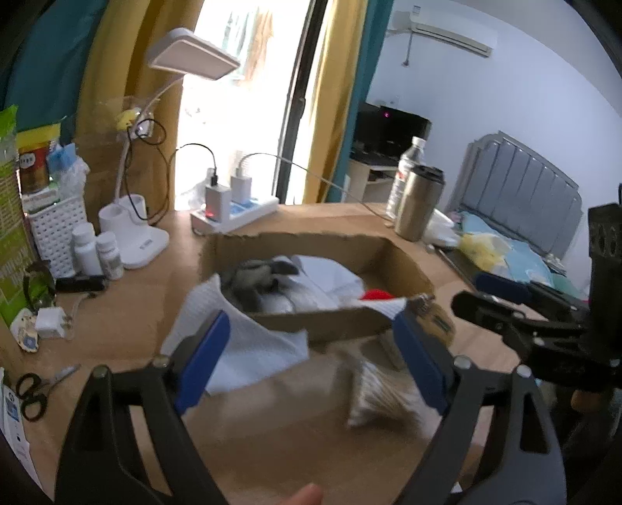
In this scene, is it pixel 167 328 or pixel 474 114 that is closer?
pixel 167 328

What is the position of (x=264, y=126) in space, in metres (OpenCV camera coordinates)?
(-0.311, -0.886, 1.503)

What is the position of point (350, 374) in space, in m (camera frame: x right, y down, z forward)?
(0.044, 0.129, 0.223)

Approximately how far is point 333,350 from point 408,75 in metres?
2.35

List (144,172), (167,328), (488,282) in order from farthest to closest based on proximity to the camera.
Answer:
(144,172), (167,328), (488,282)

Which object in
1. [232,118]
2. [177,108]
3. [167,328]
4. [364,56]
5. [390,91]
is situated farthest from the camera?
[390,91]

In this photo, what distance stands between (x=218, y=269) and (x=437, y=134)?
219.3cm

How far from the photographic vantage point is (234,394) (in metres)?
0.18

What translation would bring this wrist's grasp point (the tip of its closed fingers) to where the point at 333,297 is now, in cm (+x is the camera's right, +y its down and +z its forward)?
(3.1, 2.4, 16.7)

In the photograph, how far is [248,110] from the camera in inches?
55.67

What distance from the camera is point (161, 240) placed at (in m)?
0.33

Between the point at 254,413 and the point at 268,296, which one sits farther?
the point at 268,296

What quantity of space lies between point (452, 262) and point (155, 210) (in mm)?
627

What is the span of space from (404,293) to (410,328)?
9.24 inches

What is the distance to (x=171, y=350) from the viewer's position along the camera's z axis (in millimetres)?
174

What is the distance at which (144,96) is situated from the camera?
336mm

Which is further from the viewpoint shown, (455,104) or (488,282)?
(455,104)

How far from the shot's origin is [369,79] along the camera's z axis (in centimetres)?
135.1

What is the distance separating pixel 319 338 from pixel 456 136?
7.294ft

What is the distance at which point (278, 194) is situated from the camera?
4.645 feet

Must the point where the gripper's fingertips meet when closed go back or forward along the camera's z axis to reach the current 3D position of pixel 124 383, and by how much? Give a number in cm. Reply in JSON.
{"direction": "back", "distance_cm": 7.6}

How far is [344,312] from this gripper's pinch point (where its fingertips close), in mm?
91

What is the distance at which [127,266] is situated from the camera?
0.27 meters

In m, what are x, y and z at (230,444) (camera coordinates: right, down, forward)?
(-0.064, 0.158, 0.140)

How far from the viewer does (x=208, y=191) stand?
14.28 inches

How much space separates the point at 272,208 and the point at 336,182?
0.81 meters

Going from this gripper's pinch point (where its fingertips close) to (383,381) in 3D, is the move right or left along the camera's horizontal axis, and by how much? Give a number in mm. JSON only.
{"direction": "right", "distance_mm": 69}
